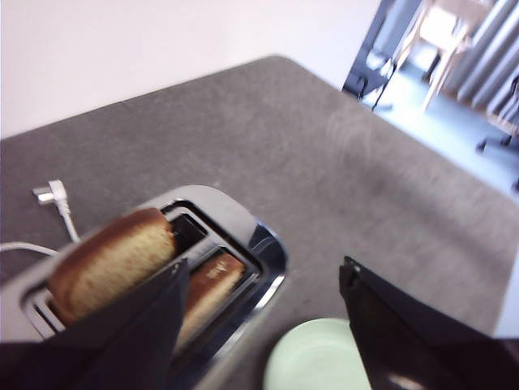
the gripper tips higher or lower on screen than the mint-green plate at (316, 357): Higher.
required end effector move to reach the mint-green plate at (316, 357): 3 inches right, 11 inches down and 11 inches forward.
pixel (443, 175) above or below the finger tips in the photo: Above.
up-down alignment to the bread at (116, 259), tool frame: 3 inches down.
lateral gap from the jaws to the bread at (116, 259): 5 inches left.
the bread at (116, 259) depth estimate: 12 inches.
